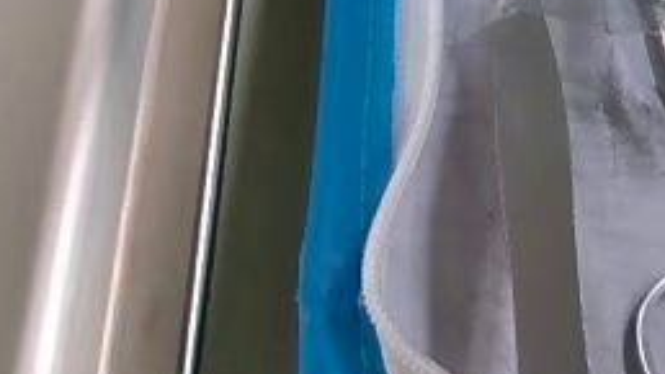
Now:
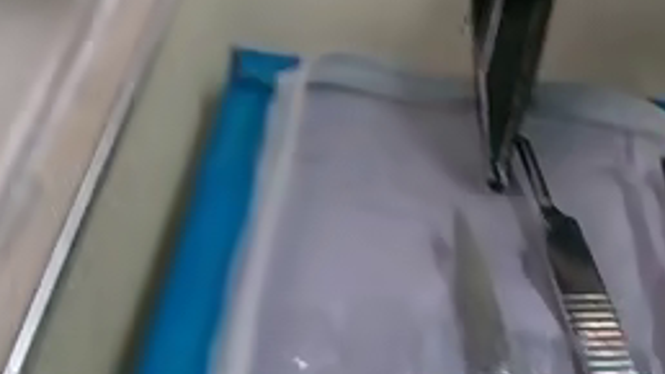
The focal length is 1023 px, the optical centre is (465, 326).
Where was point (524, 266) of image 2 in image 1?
out of view
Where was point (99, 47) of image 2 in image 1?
out of view
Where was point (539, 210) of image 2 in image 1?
out of view
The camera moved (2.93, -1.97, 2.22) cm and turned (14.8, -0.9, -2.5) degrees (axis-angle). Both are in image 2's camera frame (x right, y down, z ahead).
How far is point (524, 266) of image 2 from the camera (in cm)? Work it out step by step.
In image 1: out of view, so can't triangulate
Depth by eye ≈ 17.5 cm
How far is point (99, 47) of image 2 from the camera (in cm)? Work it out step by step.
In image 1: out of view, so can't triangulate
Depth by eye ≈ 19.0 cm
